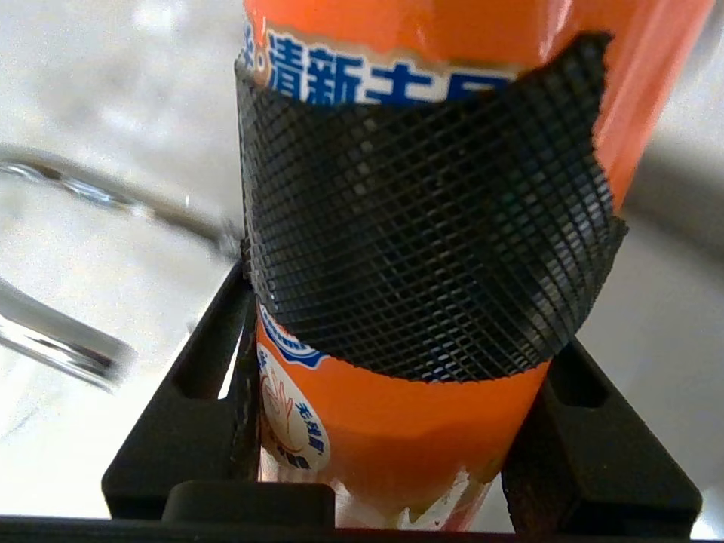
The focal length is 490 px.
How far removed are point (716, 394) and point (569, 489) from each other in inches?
18.73

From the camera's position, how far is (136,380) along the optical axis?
20.89 inches

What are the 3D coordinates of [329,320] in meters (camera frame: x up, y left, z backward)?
(-0.009, 0.006, -0.089)

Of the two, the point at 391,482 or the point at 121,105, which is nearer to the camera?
the point at 391,482

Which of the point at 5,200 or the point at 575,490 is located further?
the point at 5,200

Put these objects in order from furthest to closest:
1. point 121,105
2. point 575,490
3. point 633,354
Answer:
point 633,354
point 121,105
point 575,490

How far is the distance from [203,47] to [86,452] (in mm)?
470

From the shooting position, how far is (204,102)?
0.40 metres

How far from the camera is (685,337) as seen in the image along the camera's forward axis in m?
0.50

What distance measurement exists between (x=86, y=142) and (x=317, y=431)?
382 millimetres

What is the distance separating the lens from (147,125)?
38.9 cm

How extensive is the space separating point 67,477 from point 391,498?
607 millimetres

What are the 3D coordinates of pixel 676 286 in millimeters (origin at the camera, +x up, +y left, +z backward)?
(-15, -318, -516)

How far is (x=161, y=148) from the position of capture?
1.314ft

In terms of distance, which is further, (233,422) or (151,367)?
(151,367)

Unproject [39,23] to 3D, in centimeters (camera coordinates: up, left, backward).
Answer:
(18.1, 23.5, -34.2)

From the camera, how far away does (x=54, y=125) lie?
1.235ft

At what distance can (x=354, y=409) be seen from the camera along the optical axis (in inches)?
3.89

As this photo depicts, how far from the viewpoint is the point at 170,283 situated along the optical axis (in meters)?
0.48

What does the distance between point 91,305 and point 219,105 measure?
9.19 inches

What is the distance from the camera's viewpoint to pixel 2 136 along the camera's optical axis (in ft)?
1.21

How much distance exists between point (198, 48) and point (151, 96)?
53 mm

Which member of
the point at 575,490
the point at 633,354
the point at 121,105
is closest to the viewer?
the point at 575,490
